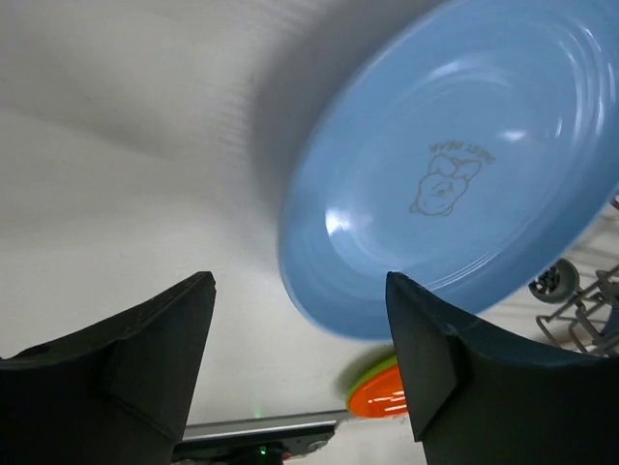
(1) Please report the distance between the lens and the point at <57, 189>.
[a] 16.0 centimetres
[b] 7.6 centimetres
Solution: a
(2) I want to know how far the point at <493, 268> is from the point at <91, 168>.
[a] 42.2 centimetres
[b] 24.4 centimetres
[c] 14.1 centimetres
[d] 73.0 centimetres
Solution: b
(3) Length of the straight line joining the point at <239, 393> and the point at <440, 174>?
[a] 14.5 centimetres
[b] 7.9 centimetres
[c] 4.3 centimetres
[d] 26.7 centimetres
Solution: d
